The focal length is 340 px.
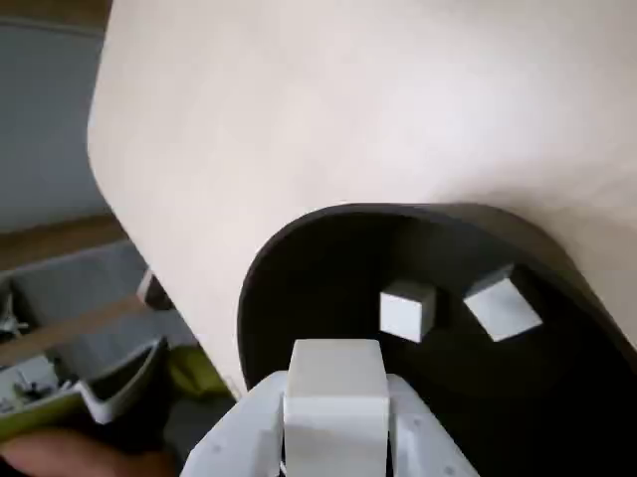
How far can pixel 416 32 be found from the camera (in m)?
0.170

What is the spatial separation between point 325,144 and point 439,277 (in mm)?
104

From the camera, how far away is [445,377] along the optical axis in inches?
7.69

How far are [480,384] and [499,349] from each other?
0.076 feet

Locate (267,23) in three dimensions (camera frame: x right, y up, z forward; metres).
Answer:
(-0.015, 0.150, 0.219)

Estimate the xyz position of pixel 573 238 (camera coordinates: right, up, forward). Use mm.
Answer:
(126, 10, 153)

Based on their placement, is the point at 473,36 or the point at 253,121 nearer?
the point at 473,36

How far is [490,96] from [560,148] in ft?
0.125

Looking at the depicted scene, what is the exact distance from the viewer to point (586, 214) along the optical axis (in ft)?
0.489

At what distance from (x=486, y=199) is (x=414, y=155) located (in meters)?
0.042

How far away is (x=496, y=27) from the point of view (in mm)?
152

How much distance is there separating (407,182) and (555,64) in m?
0.077

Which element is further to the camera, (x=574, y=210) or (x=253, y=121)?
(x=253, y=121)

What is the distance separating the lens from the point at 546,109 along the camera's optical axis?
14.9cm

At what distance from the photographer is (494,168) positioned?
0.543ft

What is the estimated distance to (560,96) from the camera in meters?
0.145

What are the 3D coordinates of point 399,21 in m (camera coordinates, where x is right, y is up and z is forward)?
(0.055, 0.120, 0.174)

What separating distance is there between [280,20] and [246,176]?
100mm

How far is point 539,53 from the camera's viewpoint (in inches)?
5.72

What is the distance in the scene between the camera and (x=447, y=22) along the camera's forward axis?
16.2 centimetres

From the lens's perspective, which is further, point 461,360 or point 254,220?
point 254,220
